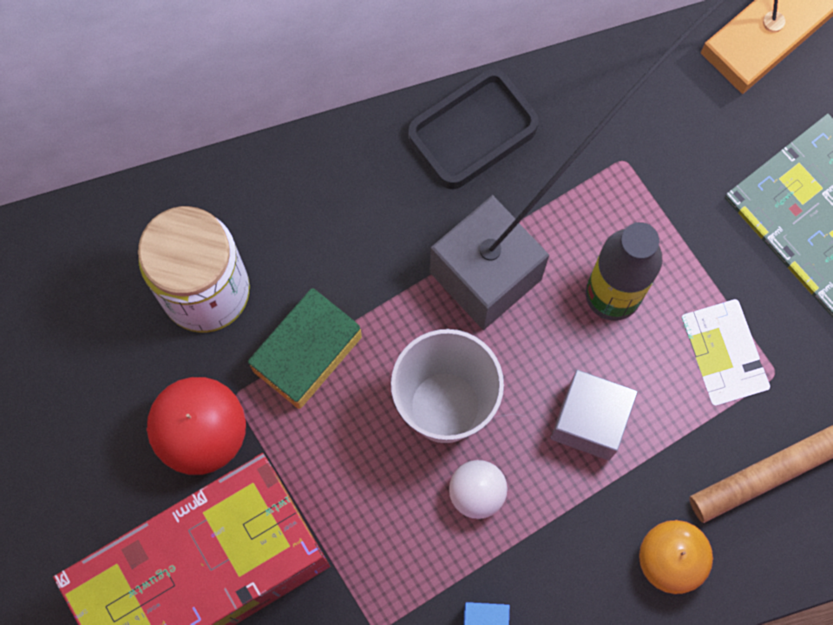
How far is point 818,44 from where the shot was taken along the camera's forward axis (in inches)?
53.00

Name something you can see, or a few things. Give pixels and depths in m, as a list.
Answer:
- jar (193, 269): 1.156 m
- cube (593, 415): 1.199 m

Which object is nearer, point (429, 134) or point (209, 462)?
point (209, 462)

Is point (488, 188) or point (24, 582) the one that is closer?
point (24, 582)

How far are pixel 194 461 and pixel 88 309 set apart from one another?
0.637 ft

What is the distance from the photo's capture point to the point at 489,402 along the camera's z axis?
1196 mm

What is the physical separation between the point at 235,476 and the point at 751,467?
1.450ft

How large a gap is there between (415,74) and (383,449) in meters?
0.571

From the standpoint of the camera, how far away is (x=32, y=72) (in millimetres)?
1372

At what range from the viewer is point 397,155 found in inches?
51.88

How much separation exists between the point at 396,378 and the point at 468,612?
20.3cm

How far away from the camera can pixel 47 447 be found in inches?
49.15

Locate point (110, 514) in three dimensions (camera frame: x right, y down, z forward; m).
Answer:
(-0.266, 0.175, 1.233)

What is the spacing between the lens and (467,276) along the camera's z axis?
3.946 ft

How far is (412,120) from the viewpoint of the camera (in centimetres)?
132.7

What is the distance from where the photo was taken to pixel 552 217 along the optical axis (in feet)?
4.271

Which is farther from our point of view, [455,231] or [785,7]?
[785,7]

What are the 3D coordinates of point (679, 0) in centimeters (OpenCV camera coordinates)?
(31.3, -37.1, 168.9)
